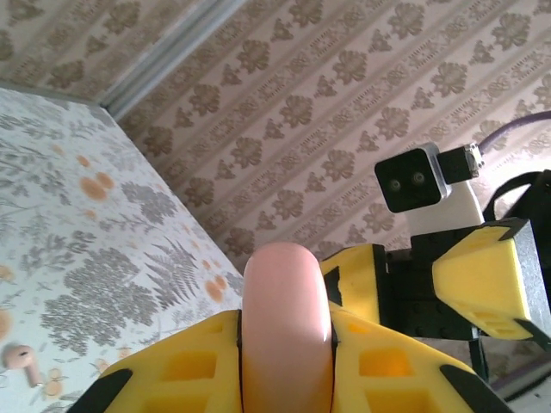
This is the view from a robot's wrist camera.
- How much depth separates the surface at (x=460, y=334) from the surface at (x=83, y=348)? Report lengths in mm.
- 91 millimetres
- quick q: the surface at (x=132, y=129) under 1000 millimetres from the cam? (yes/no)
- Yes
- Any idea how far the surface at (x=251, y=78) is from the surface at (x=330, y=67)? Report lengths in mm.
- 160 millimetres
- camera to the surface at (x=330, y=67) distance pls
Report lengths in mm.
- 669 millimetres
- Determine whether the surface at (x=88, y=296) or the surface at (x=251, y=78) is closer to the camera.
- The surface at (x=88, y=296)
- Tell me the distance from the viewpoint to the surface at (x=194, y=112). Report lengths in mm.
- 709 millimetres
